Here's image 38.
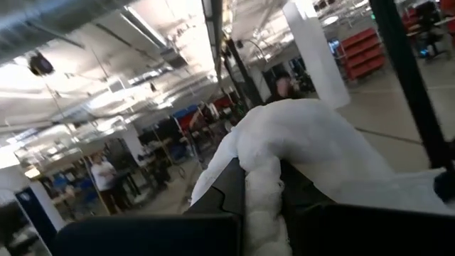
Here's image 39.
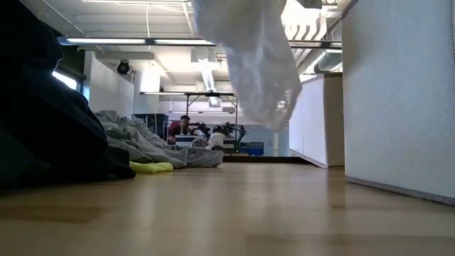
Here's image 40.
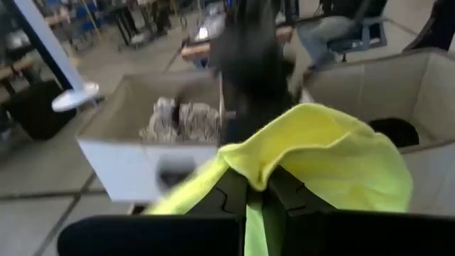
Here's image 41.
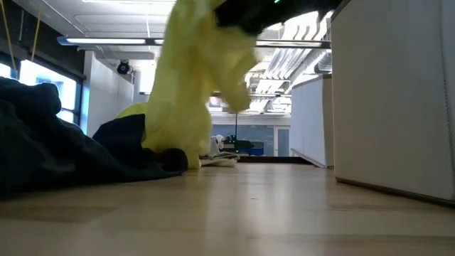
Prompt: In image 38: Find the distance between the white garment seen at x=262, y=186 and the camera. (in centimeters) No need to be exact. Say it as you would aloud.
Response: eight centimetres

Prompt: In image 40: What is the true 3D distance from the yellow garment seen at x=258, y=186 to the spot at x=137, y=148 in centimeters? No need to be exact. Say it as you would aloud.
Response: thirty-nine centimetres

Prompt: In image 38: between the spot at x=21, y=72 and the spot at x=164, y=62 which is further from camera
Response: the spot at x=164, y=62

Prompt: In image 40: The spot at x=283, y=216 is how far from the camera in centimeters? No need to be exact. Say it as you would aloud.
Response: six centimetres

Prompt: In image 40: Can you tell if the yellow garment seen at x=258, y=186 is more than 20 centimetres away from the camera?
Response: no

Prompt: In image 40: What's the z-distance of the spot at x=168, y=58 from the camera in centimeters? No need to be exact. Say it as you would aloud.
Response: three hundred ninety-nine centimetres

